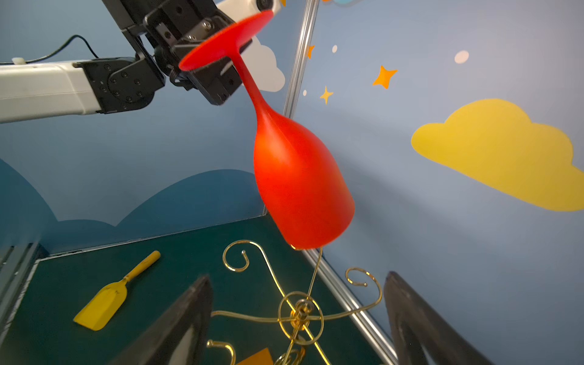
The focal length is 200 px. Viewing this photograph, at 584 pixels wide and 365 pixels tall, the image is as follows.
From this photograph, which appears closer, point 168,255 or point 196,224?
point 168,255

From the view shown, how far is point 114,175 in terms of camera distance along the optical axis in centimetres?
62.6

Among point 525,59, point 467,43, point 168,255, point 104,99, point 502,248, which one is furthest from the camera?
point 168,255

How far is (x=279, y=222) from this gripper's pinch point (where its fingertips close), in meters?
0.09

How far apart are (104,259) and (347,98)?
85.4 centimetres

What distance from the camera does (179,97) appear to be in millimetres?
640

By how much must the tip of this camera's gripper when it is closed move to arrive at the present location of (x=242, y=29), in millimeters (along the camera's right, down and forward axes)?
(-32, -133, 34)

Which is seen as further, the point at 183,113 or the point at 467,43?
the point at 183,113

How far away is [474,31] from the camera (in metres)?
0.38

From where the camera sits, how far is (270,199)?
175 millimetres

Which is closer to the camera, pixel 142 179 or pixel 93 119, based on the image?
pixel 93 119

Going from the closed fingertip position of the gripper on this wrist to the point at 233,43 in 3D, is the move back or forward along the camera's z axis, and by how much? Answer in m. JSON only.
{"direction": "forward", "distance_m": 0.039}

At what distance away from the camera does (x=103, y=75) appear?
253 mm

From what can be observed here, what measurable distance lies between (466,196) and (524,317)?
19.6cm

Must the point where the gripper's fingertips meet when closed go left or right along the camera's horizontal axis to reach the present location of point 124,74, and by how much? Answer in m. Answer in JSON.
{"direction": "left", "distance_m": 0.212}

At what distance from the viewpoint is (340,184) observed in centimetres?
17.6

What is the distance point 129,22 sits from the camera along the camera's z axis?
0.738ft

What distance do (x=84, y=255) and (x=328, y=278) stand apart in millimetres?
736

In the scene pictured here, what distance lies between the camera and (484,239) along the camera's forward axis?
378 mm

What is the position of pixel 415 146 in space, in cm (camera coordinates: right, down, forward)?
(28.3, -5.4, 47.1)

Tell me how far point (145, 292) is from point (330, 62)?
834 millimetres

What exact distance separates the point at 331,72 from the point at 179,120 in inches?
20.33

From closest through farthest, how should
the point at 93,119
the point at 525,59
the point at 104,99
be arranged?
1. the point at 104,99
2. the point at 525,59
3. the point at 93,119

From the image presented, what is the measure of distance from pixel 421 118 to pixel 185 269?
761 mm

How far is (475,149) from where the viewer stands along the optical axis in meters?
0.39

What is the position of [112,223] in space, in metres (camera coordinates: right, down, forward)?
(-0.596, 0.162, 0.676)

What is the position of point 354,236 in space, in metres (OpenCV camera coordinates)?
(0.186, 0.183, 0.620)
